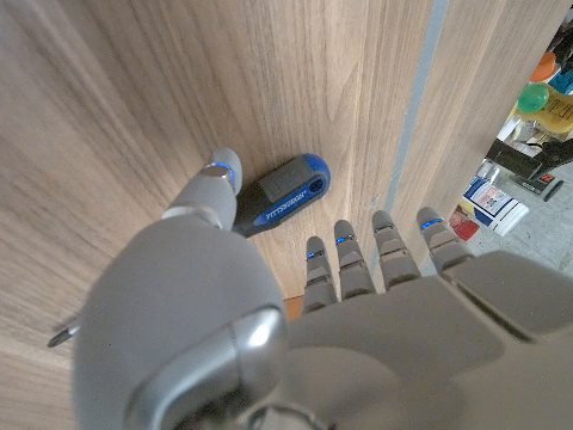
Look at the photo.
Work out how far the screwdriver located at (x=284, y=194) is from the camera's viewpoint. -> Approx. 181 millimeters.
Quick sanity check: the surface at (x=325, y=229) more than 410 millimeters out from the camera? True or false? -> False.
What's the range from the camera to the surface at (x=143, y=61)? -> Approx. 121 millimeters.
Estimate the camera's range to the surface at (x=14, y=68). -> Approx. 101 millimeters.
I'd like the distance from the camera to the surface at (x=112, y=251). -> Approx. 167 millimeters.
I need the depth offset of the surface at (x=211, y=43) relative to the surface at (x=14, y=65), please. -> Approx. 30 millimeters.
